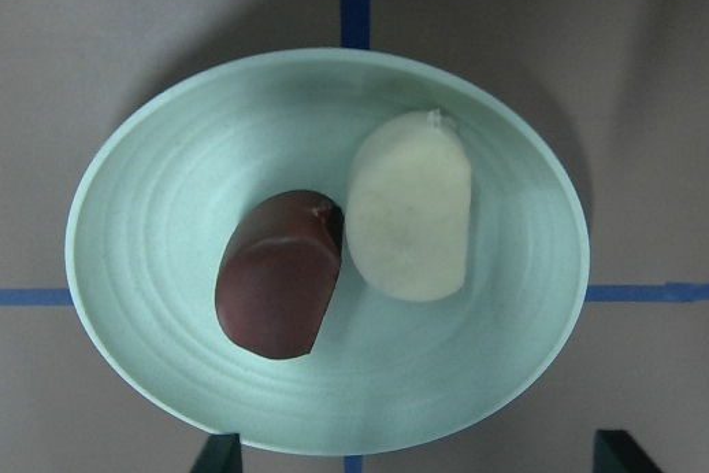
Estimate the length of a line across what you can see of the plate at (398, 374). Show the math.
Actual size ≈ 19.5 cm
Edge pixels: (66, 251), (587, 251)
Apparent size = 587 - 66 = 521 px
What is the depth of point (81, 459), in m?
0.393
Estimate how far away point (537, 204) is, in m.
0.255
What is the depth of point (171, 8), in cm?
23.5
